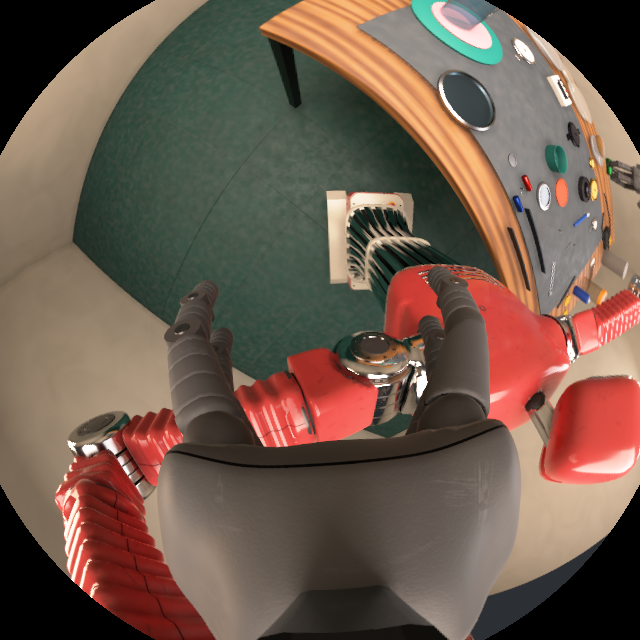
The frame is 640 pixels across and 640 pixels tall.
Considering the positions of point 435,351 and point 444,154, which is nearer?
point 435,351

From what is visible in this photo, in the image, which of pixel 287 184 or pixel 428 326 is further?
pixel 287 184

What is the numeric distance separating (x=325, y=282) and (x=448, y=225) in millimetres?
936

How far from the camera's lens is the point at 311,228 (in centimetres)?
120.8

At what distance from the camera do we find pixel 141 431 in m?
0.143

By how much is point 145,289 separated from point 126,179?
35.69 inches

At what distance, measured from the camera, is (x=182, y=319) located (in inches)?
3.21

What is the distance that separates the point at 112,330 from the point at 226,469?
187.8 cm

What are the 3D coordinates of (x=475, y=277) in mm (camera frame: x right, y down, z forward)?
(308, -84, 347)

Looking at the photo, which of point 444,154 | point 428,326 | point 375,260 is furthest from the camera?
point 375,260

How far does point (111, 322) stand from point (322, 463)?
193.8 centimetres

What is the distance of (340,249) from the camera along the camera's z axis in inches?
45.53

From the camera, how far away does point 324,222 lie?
1189 mm

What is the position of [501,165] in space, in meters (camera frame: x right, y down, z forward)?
(0.549, -0.467, 0.367)

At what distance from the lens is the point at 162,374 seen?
1265mm

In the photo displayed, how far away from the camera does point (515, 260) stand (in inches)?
21.82

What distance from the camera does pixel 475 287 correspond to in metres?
0.321

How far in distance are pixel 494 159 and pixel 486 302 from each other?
1.675 feet

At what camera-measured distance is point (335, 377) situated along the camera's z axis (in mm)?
218

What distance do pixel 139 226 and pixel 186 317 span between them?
1741mm

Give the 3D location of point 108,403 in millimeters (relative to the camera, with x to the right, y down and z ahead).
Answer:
(-1314, 519, 813)

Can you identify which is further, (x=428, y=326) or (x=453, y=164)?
(x=453, y=164)

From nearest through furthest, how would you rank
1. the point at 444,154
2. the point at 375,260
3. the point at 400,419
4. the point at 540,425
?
the point at 540,425 → the point at 444,154 → the point at 375,260 → the point at 400,419
